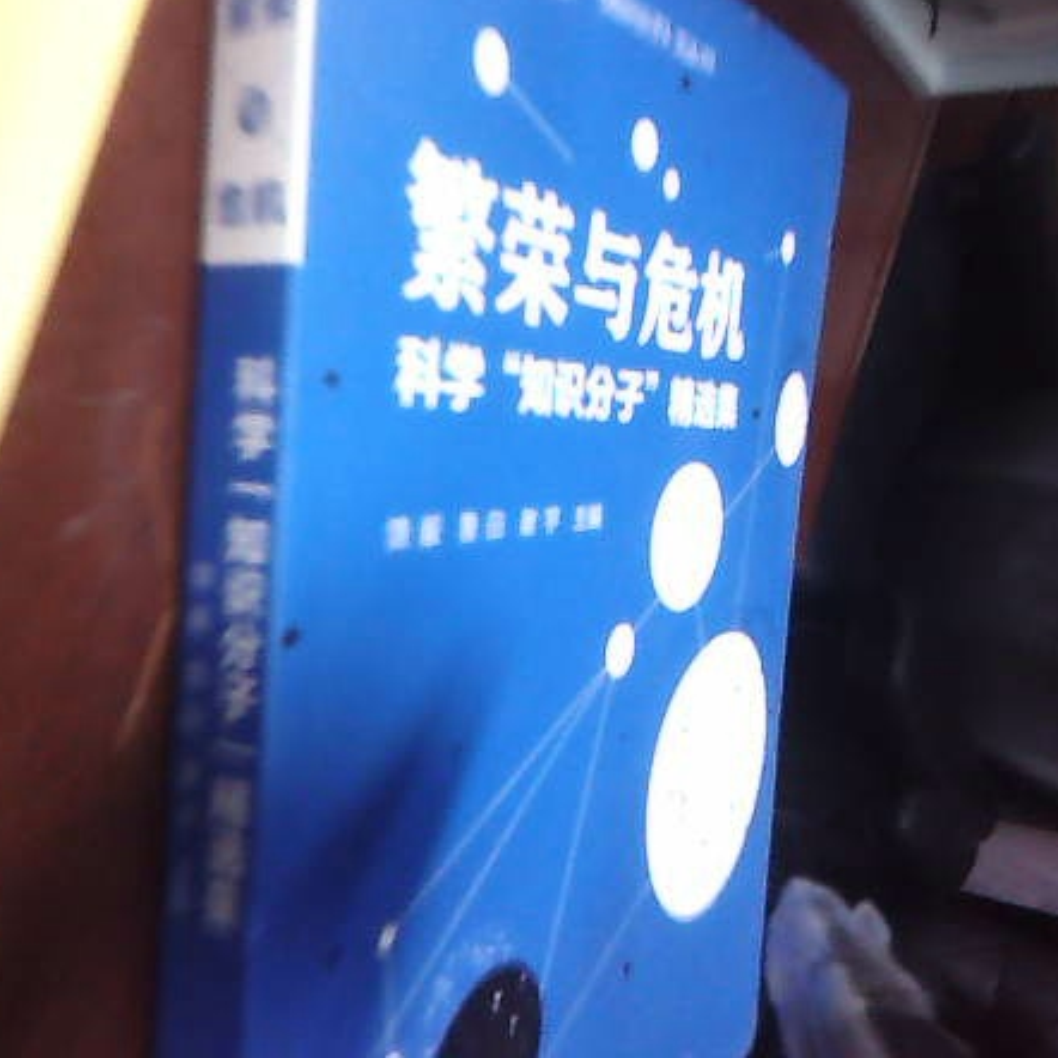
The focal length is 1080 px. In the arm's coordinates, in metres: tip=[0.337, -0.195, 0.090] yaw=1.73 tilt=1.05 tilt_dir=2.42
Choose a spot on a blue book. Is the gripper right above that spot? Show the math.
Blue book: pixel (511, 532)
Spot straight below the gripper: (78, 838)
Error right in the image ≈ 0.051 m
Error up in the image ≈ 0.036 m
Image right, in the arm's axes = (cos(yaw), sin(yaw)) = (cos(1.73), sin(1.73)) = (-0.159, 0.987)
Image up, in the arm's axes = (-sin(yaw), cos(yaw)) = (-0.987, -0.159)
Move = error right · image right + error up · image up = 0.051 · (-0.159, 0.987) + 0.036 · (-0.987, -0.159) = (-0.044, 0.045) m
Target = tip + move = (0.337, -0.195) + (-0.044, 0.045) = (0.293, -0.150) m
Distance to move = √((-0.044)² + 0.045²) = 0.063 m
Lined up (within 0.02 m)? 0.063 ≥ 0.02, so no
